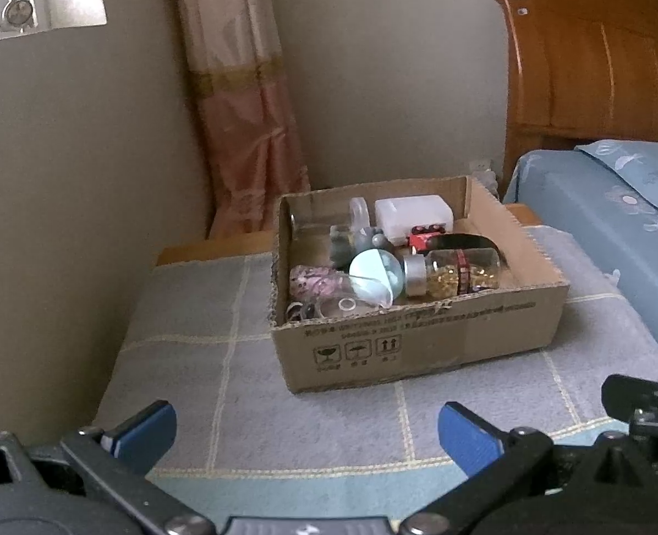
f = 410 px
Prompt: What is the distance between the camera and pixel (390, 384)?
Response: 0.335 meters

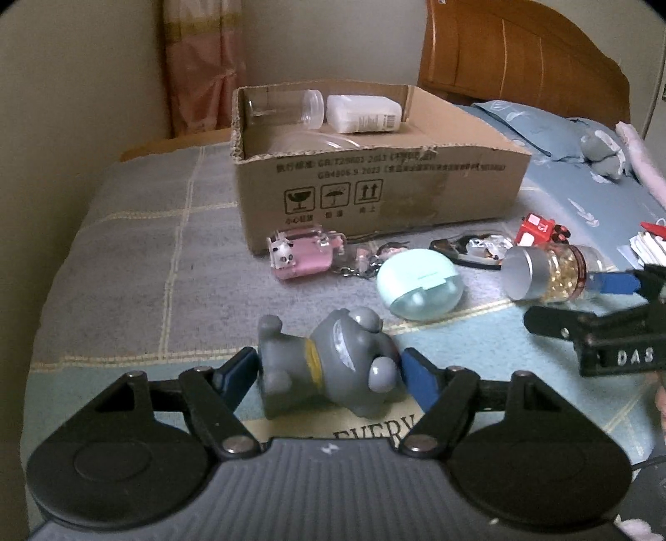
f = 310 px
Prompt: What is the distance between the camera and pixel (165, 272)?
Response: 0.207 meters

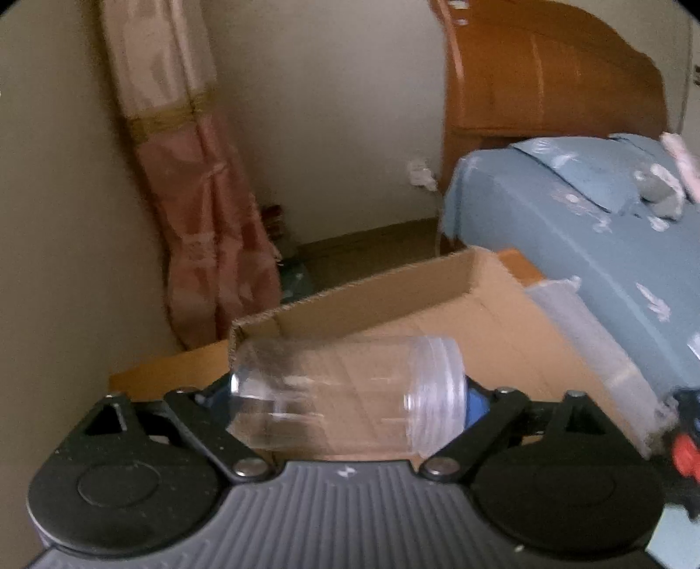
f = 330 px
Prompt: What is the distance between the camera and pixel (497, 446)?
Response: 0.070 meters

